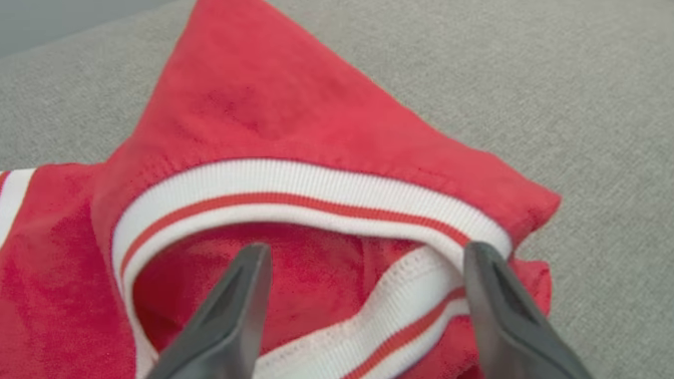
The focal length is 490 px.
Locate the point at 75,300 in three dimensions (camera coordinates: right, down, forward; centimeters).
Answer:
(-9.0, 3.8, 16.7)

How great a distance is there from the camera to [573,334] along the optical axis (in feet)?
0.609

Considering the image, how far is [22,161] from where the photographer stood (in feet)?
0.725

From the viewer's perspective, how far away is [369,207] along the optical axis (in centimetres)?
12.5

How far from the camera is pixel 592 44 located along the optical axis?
13.86 inches

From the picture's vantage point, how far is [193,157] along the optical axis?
5.32 inches

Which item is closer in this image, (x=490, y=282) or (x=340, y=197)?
(x=490, y=282)

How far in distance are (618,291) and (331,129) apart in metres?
0.148

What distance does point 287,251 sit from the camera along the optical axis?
0.433 feet

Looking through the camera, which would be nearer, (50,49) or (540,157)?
(540,157)

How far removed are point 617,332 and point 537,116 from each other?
0.134m

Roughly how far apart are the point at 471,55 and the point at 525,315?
0.266m

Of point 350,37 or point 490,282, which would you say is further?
point 350,37

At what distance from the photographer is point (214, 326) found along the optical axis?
0.078m

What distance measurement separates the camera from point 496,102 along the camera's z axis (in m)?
0.285

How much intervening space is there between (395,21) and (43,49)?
22.3 cm

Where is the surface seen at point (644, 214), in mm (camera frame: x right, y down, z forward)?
(151, 12, 234)

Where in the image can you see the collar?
[311, 182]
